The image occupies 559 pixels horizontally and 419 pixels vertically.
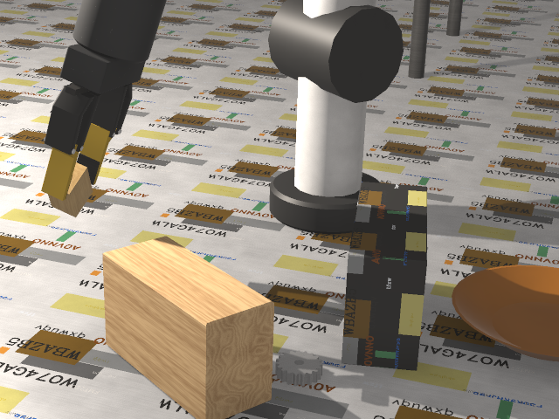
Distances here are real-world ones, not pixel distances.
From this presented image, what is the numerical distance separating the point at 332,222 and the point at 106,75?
334 millimetres

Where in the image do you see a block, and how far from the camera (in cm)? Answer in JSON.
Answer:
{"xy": [189, 327], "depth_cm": 74.5}

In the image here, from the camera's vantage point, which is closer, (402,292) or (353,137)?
(402,292)

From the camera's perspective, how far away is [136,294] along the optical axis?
31.53 inches

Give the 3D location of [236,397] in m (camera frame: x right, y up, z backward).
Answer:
(-0.033, -0.145, -0.768)

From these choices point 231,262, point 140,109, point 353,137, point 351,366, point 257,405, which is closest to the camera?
point 257,405

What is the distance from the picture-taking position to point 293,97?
63.62 inches

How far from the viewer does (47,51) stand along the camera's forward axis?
6.090 ft

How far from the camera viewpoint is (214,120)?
1484mm

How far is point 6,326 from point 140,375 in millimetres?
151

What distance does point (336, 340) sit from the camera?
0.887 meters

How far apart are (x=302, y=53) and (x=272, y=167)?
0.896ft

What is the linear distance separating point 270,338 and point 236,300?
4.1 cm

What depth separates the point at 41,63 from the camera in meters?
1.770

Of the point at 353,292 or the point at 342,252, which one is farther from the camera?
the point at 342,252

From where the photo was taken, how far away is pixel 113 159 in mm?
1313

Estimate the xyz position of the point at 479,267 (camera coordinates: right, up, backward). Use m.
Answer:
(0.209, -0.061, -1.038)

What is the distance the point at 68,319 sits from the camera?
2.979 feet

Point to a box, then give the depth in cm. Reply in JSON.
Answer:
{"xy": [386, 277], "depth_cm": 81.5}
